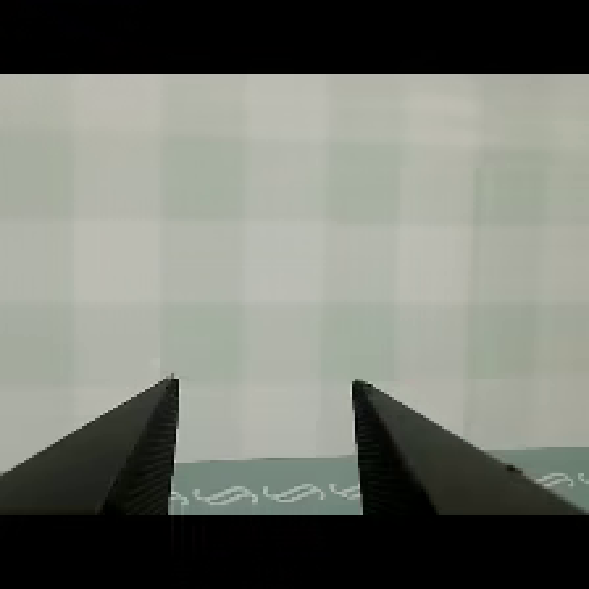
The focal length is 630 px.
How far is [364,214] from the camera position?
0.314 metres

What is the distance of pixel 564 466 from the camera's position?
0.346 metres

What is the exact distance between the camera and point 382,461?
0.097 meters

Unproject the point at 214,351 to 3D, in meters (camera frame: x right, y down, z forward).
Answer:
(-0.029, 0.023, 0.309)

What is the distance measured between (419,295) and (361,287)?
0.031 metres

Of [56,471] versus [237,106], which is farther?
[237,106]

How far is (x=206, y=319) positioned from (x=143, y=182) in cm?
7.1

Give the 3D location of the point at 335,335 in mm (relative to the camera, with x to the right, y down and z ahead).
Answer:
(31, 15, 318)

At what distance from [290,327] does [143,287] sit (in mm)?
74

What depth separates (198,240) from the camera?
30.3cm

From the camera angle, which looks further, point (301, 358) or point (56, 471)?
point (301, 358)

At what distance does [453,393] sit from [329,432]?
69 mm

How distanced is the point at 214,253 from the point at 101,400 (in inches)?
3.51

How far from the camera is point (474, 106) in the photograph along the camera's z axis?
0.318 meters

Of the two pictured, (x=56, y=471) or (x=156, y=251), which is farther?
(x=156, y=251)

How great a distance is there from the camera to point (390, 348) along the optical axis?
0.324 meters

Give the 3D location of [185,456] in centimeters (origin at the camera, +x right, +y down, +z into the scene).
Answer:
(-4.4, 7.5, 31.2)

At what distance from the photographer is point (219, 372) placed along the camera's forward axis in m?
0.311

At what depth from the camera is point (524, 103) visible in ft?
1.055

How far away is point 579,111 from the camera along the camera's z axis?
0.326 metres

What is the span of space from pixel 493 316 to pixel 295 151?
0.440 ft
